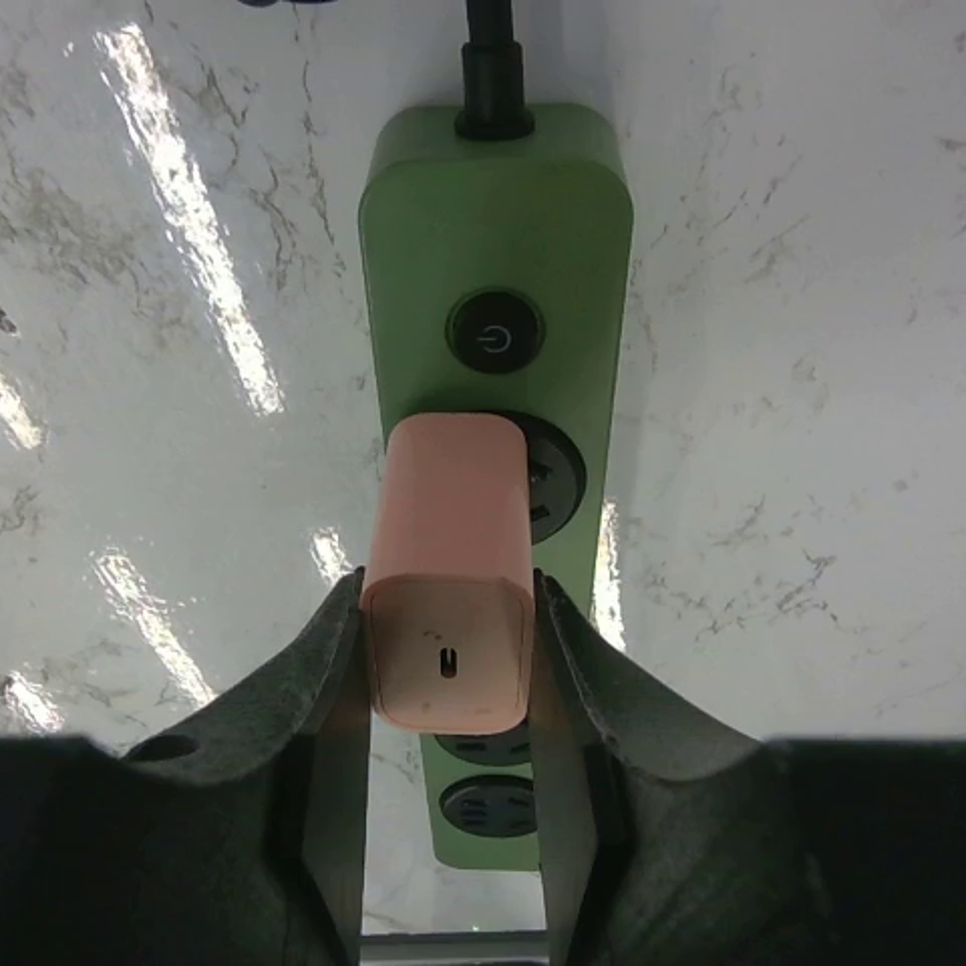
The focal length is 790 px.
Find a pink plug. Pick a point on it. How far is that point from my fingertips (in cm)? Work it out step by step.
Where the fingertips would meet: pixel (453, 594), depth ≈ 14.9 cm
Pink plug: pixel (451, 570), depth ≈ 12.2 cm
Ahead = object depth - fingertip depth = 12.2 - 14.9 = -2.7 cm
Right of the fingertips ≈ 0.0 cm
Down from the fingertips ≈ -0.7 cm
Total distance = sqrt(ahead^2 + right^2 + down^2) = sqrt((-2.7)^2 + 0.0^2 + (-0.7)^2) = 2.8 cm
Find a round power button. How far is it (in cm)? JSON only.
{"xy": [496, 333], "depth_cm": 13.9}
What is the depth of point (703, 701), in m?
0.260
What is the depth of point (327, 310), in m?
0.170
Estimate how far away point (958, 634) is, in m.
0.234
